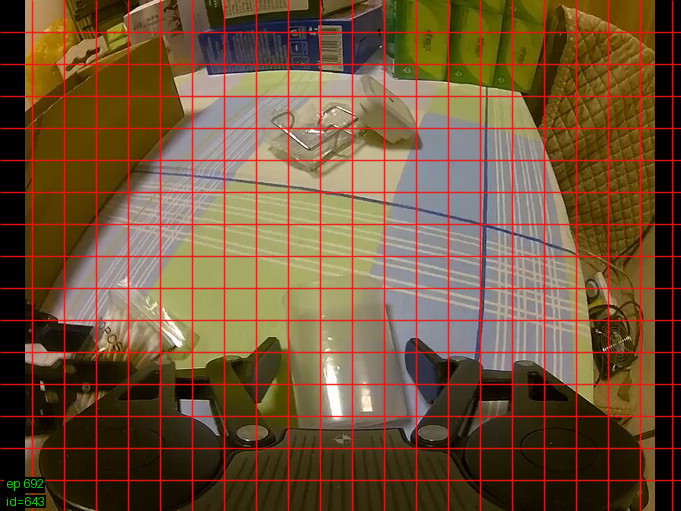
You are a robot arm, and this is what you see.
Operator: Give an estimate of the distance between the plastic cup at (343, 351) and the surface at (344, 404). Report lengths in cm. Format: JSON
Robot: {"estimate_cm": 2.2}
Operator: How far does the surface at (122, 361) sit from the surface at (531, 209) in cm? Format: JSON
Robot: {"estimate_cm": 32.3}
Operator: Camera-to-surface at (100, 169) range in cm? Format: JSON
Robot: {"estimate_cm": 24.5}
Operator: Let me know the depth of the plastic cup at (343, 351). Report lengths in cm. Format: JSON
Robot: {"estimate_cm": 12.2}
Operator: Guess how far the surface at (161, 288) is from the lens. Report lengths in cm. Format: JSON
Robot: {"estimate_cm": 19.7}
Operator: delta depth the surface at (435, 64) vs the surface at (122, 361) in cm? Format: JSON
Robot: {"estimate_cm": 24.5}
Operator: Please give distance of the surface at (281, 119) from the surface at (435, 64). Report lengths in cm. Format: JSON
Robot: {"estimate_cm": 27.7}
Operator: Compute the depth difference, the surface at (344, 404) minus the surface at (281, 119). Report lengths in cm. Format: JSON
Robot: {"estimate_cm": -14.9}
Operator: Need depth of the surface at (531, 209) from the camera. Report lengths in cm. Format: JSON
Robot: {"estimate_cm": 23.4}
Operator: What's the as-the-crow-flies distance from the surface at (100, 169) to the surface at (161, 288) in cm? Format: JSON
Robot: {"estimate_cm": 17.8}
